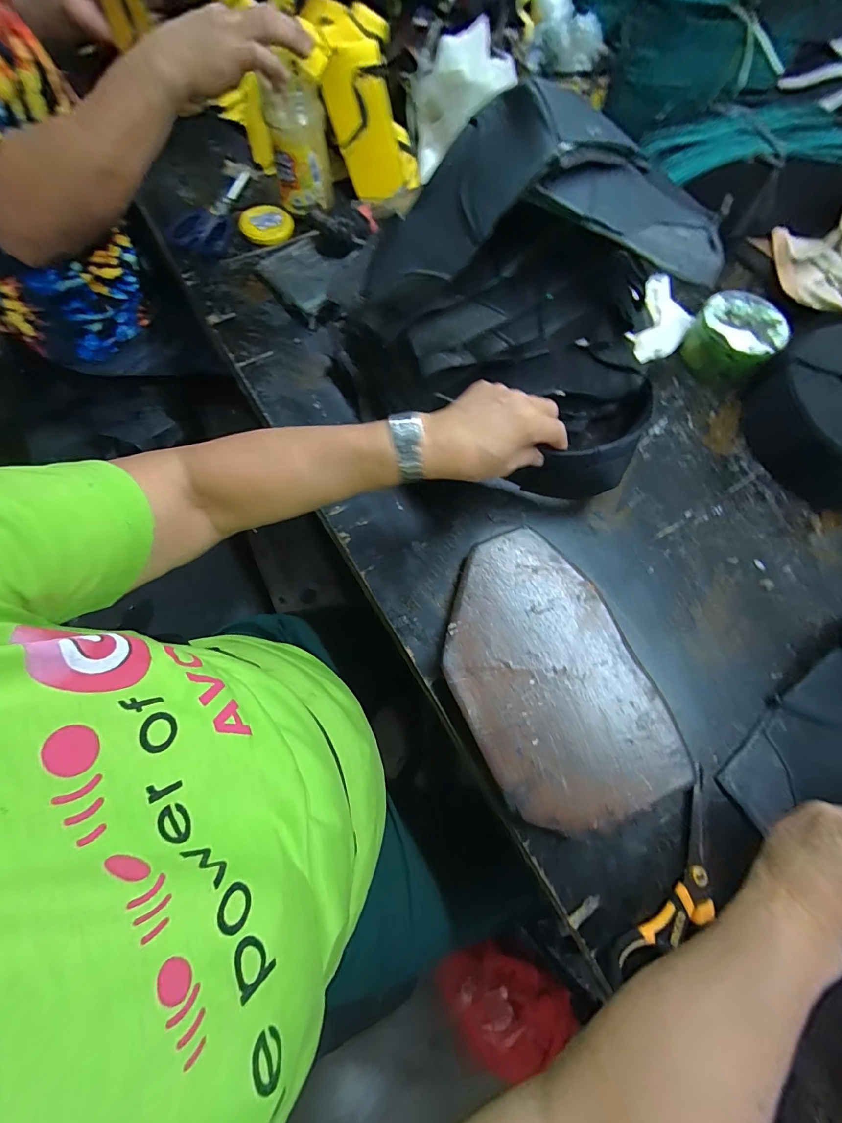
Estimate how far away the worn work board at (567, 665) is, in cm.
37.2
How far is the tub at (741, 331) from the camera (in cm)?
50.5
